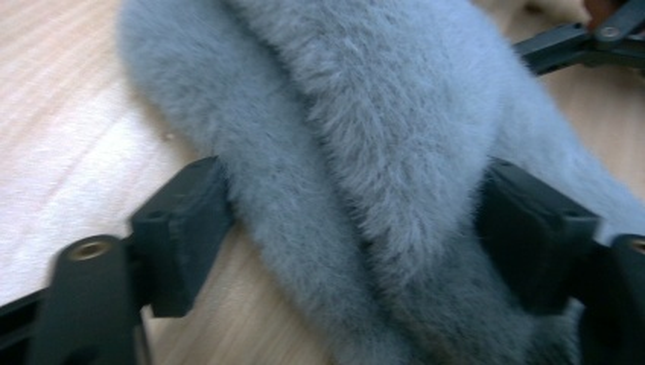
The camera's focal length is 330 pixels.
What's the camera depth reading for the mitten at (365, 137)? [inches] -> around 3.5 inches
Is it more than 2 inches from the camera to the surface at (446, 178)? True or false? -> true
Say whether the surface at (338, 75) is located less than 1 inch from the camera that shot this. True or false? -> false
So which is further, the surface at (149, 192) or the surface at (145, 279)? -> the surface at (149, 192)
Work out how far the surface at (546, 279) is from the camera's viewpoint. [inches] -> around 2.8 inches
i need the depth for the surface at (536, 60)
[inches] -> around 6.1 inches
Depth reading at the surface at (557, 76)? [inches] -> around 8.1 inches
